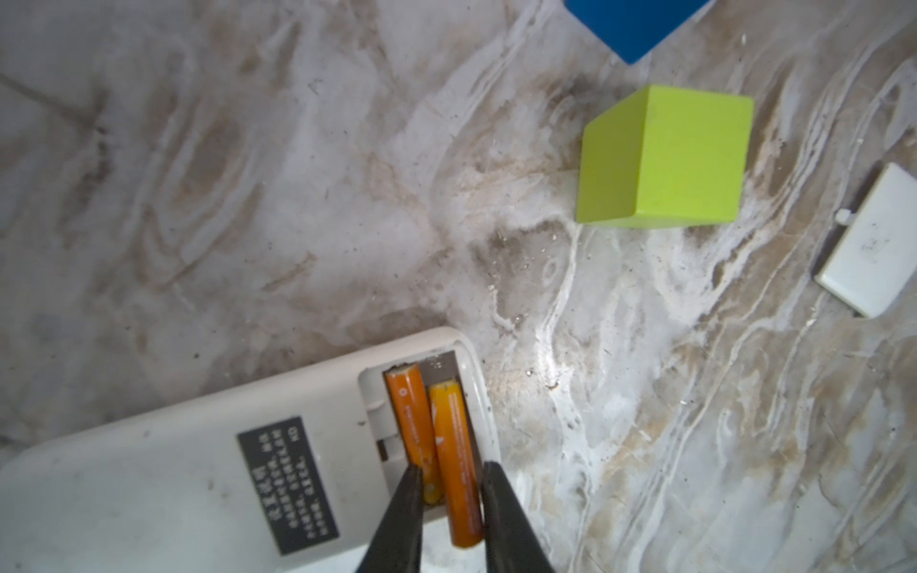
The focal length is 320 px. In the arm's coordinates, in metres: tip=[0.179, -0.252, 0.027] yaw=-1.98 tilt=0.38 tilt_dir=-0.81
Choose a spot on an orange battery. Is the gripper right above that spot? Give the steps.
Orange battery: at (450, 422)
Spot straight below the gripper: (449, 487)
Error right in the picture ~ 0.000 m
Error up in the picture ~ 0.018 m
Picture right, in the arm's axes = (cos(yaw), sin(yaw)) = (cos(-1.98), sin(-1.98)) = (-0.398, -0.917)
Picture up, in the arm's axes = (-sin(yaw), cos(yaw)) = (0.917, -0.398)
Move = error right * picture right + error up * picture up = 0.000 * (-0.398, -0.917) + 0.018 * (0.917, -0.398) = (0.017, -0.007) m
Goal = tip + move = (0.179, -0.252) + (0.017, -0.007) = (0.196, -0.259) m
Length of the move = sqrt(0.017**2 + (-0.007)**2) = 0.018 m
Lined up (within 0.02 m)? 0.018 < 0.02, so yes
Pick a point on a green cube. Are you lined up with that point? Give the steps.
Green cube: at (666, 146)
Spot straight below the gripper: (449, 487)
Error right in the picture ~ 0.053 m
Error up in the picture ~ 0.088 m
Picture right, in the arm's axes = (cos(yaw), sin(yaw)) = (cos(-1.98), sin(-1.98)) = (-0.398, -0.917)
Picture up, in the arm's axes = (-sin(yaw), cos(yaw)) = (0.917, -0.398)
Move = error right * picture right + error up * picture up = 0.053 * (-0.398, -0.917) + 0.088 * (0.917, -0.398) = (0.060, -0.084) m
Goal = tip + move = (0.179, -0.252) + (0.060, -0.084) = (0.239, -0.336) m
Length of the move = sqrt(0.060**2 + (-0.084)**2) = 0.103 m
Lined up (within 0.02 m)? 0.103 >= 0.02, so no
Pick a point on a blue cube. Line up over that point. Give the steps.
Blue cube: at (632, 25)
Spot straight below the gripper: (449, 487)
Error right in the picture ~ 0.055 m
Error up in the picture ~ 0.125 m
Picture right, in the arm's axes = (cos(yaw), sin(yaw)) = (cos(-1.98), sin(-1.98)) = (-0.398, -0.917)
Picture up, in the arm's axes = (-sin(yaw), cos(yaw)) = (0.917, -0.398)
Move = error right * picture right + error up * picture up = 0.055 * (-0.398, -0.917) + 0.125 * (0.917, -0.398) = (0.093, -0.100) m
Goal = tip + move = (0.179, -0.252) + (0.093, -0.100) = (0.272, -0.352) m
Length of the move = sqrt(0.093**2 + (-0.100)**2) = 0.137 m
Lined up already (within 0.02 m)? 0.137 >= 0.02, so no
